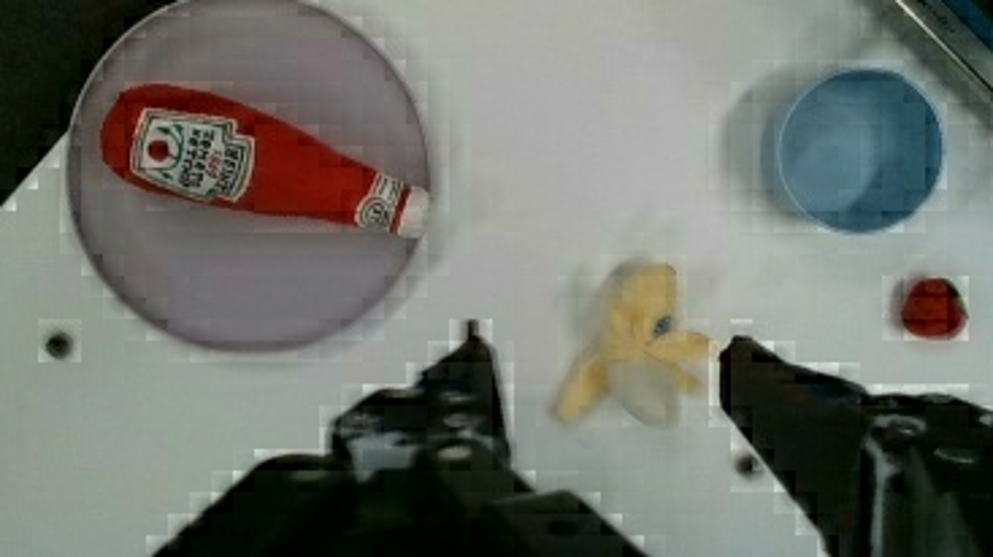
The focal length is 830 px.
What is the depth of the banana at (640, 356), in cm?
59.6
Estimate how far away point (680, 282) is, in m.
0.598
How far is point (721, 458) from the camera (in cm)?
59.8
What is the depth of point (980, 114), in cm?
60.6
